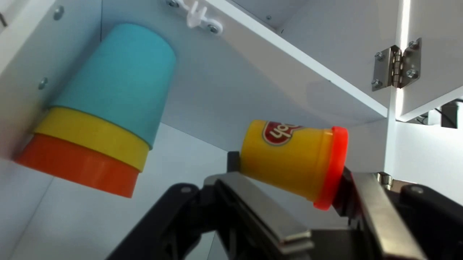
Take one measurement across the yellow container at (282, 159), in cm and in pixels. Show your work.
Real size: about 5.6 cm
Edges: (242, 144), (342, 171)
Apparent size = sqrt((342 - 242)^2 + (171 - 144)^2) = 104 px
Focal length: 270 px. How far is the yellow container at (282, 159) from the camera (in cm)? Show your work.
Depth = focal length * real size / apparent size = 270 * 5.6 / 104 = 14.5 cm
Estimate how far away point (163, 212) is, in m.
0.095
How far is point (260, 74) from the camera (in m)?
0.219
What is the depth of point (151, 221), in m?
0.090
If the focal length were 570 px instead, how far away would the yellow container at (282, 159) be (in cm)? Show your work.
Depth = focal length * real size / apparent size = 570 * 5.6 / 104 = 30.7 cm
